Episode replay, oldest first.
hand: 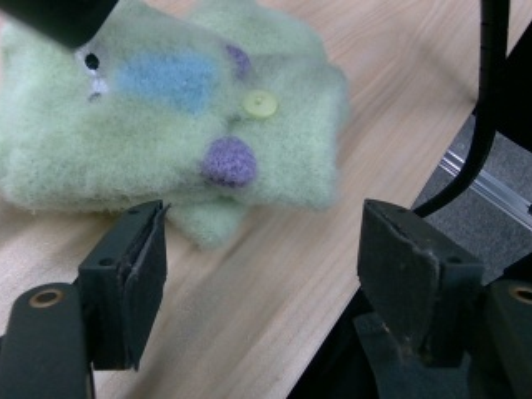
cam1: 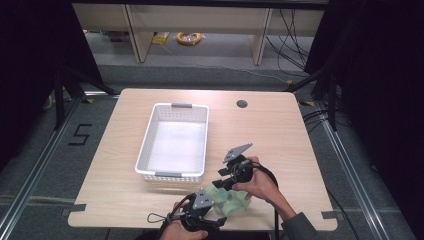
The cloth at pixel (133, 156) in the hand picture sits 4 inches from the camera.
